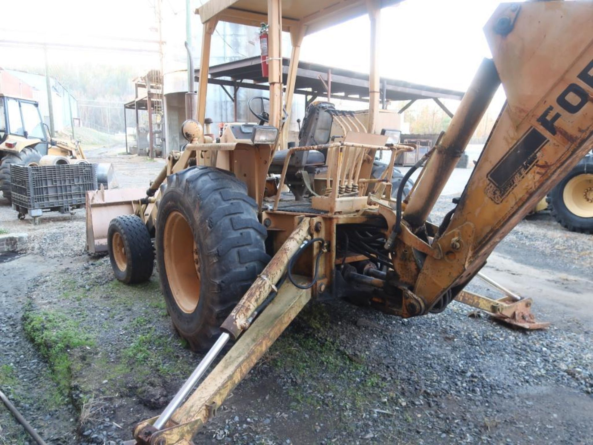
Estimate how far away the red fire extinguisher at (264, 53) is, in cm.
309.6
